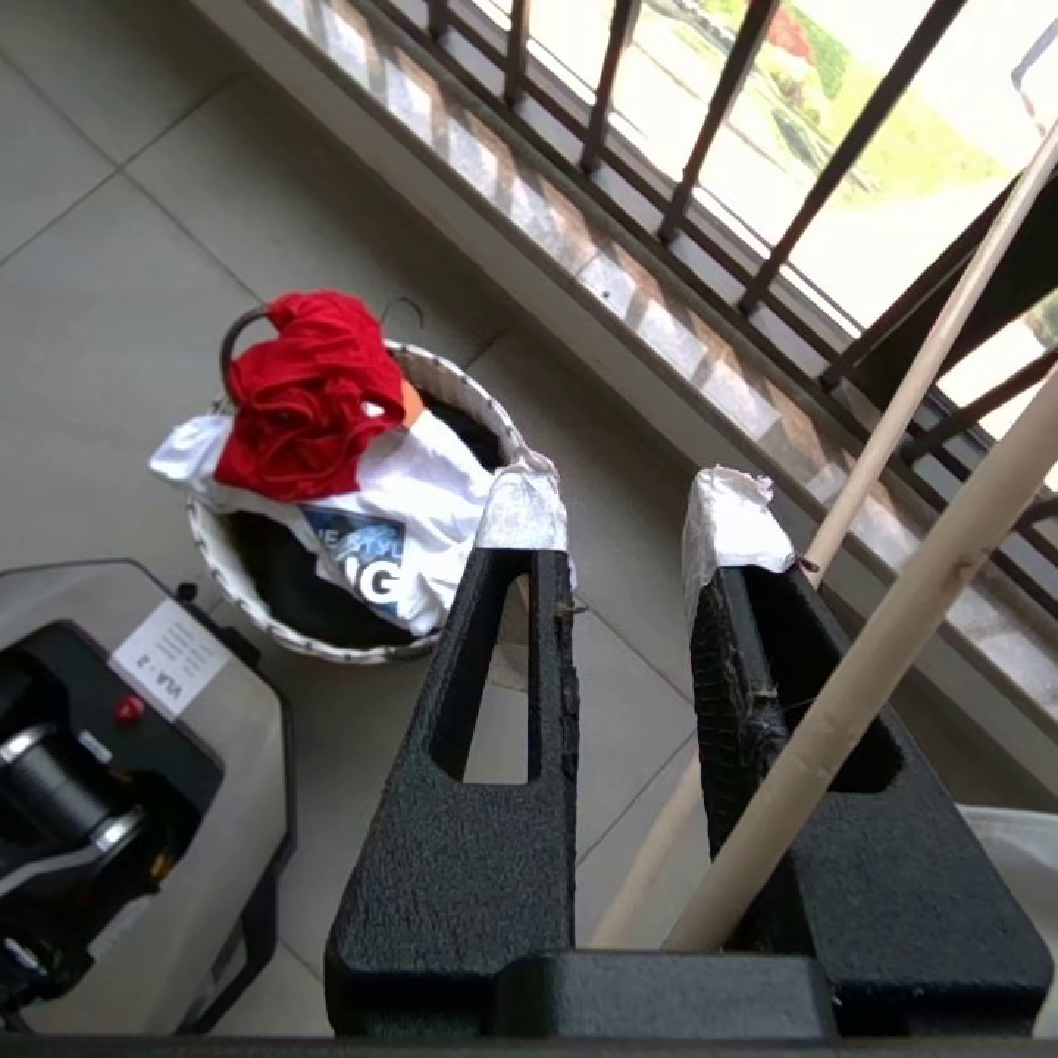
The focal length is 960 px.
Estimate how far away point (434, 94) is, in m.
1.20
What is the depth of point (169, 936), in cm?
102.1
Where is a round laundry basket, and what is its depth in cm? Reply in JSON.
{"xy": [440, 379], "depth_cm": 108.8}
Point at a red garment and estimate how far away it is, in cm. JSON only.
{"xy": [309, 376], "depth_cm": 96.8}
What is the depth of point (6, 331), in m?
1.40
